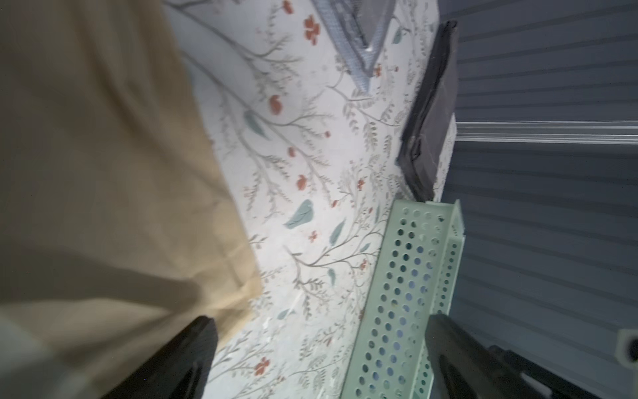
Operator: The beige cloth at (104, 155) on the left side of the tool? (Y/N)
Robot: Y
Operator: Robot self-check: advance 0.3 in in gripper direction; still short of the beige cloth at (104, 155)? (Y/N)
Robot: Y
